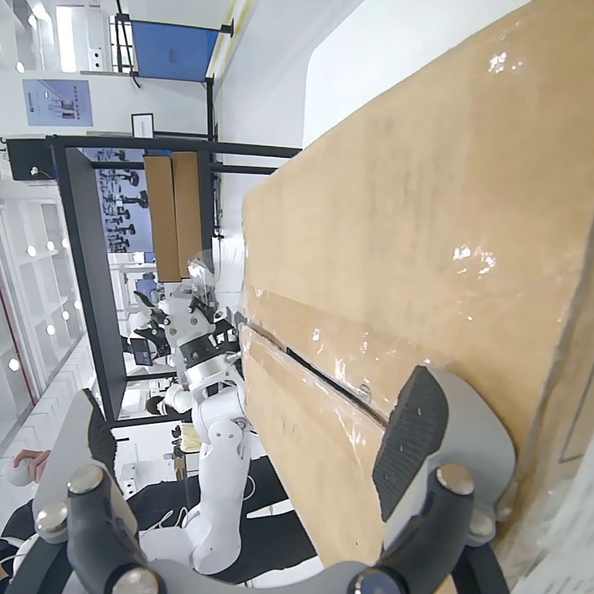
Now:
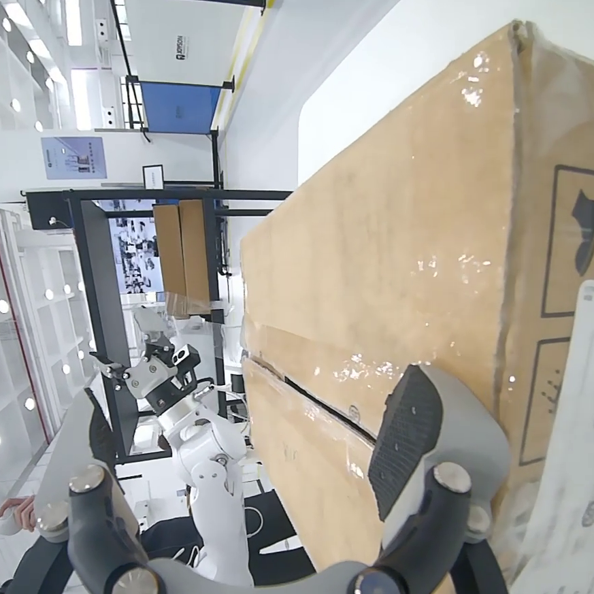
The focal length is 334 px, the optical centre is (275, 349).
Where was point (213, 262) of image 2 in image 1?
[208, 222]
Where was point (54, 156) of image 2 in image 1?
[36, 100]
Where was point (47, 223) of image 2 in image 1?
[29, 173]
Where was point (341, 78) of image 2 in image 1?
[356, 25]
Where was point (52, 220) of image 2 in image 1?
[34, 170]
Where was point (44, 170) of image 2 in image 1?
[26, 115]
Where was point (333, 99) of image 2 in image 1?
[345, 48]
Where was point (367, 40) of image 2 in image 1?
out of view
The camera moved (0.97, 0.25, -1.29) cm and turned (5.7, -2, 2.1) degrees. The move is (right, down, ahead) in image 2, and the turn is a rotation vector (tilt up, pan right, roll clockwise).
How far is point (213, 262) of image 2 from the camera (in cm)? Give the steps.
Same point in image 1: (208, 222)
Lens distortion: small
With the camera's turn undone = (208, 222) rotated by (-5.7, 2, -2.1) degrees = (218, 262)
Shift in x = 218 - 213 = 5 px, too small to triangulate
Depth by eye ≈ 85.2 cm
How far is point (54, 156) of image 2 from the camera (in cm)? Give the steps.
Same point in image 1: (36, 100)
Lens distortion: too large to triangulate
Depth by eye ≈ 297.4 cm
